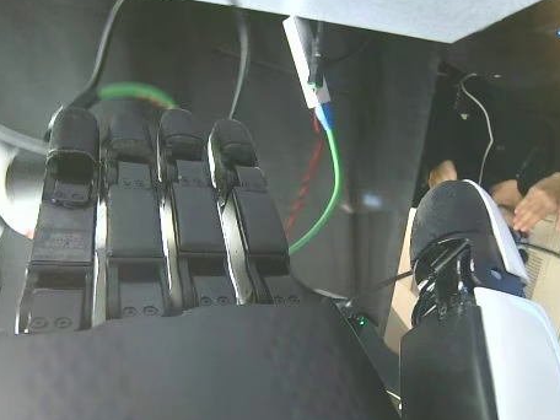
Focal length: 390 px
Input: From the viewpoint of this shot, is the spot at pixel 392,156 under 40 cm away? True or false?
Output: false
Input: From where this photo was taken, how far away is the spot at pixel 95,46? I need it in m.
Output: Roughly 0.524 m.
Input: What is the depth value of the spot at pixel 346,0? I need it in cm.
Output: The camera is 34.7 cm from the spot at pixel 346,0.
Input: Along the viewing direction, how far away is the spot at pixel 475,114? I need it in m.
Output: Roughly 1.172 m.
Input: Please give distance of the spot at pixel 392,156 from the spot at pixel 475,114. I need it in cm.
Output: Estimated: 47.0 cm.
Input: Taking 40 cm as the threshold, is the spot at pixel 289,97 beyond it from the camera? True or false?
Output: true
